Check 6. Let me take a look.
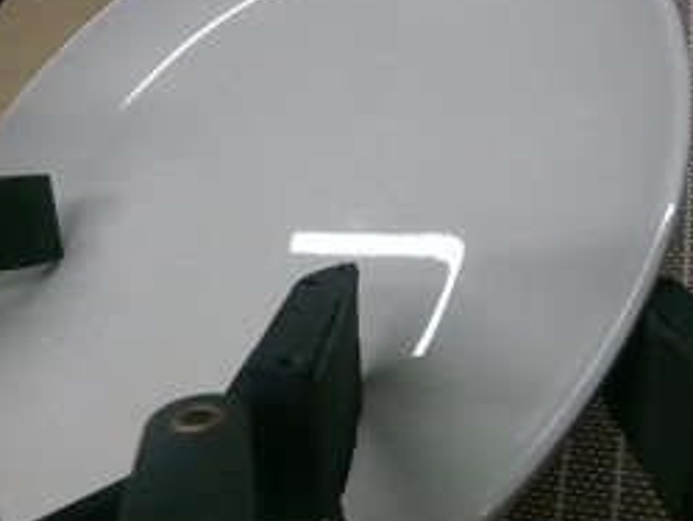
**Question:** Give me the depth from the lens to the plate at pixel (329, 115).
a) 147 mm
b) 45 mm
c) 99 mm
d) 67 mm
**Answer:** a

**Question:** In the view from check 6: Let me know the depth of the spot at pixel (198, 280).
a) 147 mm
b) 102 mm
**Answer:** a

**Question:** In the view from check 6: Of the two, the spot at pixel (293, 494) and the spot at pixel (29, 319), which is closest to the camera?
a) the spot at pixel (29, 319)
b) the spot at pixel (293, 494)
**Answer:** b

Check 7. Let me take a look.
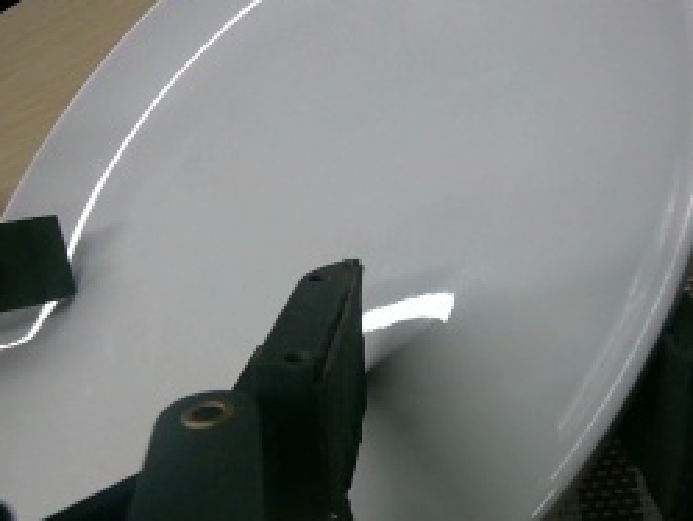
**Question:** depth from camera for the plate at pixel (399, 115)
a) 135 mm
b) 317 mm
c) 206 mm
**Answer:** a

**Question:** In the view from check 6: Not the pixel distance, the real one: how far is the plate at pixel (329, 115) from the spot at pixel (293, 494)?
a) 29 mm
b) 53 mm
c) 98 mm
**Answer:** c

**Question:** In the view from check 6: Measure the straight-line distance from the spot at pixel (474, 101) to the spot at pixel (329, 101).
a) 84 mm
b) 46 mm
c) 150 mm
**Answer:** b

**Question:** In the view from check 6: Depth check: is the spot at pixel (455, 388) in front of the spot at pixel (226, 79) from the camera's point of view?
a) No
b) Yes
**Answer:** b

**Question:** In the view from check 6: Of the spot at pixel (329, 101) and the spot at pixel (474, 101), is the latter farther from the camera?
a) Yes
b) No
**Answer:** b

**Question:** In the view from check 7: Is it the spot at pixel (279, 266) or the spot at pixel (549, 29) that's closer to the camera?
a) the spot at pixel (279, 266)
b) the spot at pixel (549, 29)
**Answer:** b

